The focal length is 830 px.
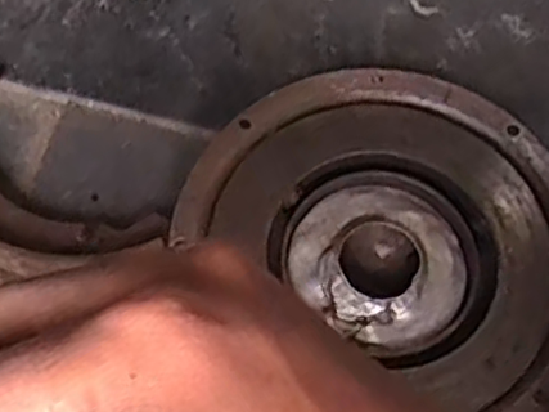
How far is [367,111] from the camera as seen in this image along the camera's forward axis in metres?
0.579

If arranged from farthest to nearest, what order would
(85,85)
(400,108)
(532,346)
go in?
(85,85)
(400,108)
(532,346)

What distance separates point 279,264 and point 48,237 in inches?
6.16

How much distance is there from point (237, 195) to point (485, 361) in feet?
0.615

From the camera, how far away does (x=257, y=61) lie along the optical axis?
663mm

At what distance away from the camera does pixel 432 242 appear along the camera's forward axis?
1.840ft

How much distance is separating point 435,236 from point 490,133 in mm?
79

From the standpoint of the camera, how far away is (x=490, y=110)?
1.866 ft

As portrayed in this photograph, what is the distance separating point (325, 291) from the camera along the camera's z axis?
0.544 m

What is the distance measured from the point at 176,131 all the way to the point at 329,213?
0.460ft

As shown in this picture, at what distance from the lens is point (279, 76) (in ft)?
2.152

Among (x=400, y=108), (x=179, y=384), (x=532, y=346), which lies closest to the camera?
(x=179, y=384)

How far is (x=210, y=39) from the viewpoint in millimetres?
670

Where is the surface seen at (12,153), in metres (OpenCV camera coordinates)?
(-0.196, -0.039, 0.624)

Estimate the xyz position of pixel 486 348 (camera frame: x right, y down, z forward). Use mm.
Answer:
(130, 87, 510)

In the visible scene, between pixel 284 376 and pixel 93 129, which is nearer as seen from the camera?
pixel 284 376

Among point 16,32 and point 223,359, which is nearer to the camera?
point 223,359

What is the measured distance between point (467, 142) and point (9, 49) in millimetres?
358

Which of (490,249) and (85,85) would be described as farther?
(85,85)

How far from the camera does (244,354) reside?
0.517ft

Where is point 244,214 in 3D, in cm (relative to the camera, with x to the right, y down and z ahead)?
(-1.9, 0.5, 54.1)

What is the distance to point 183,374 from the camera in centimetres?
15.2

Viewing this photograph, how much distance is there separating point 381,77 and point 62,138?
0.790 ft
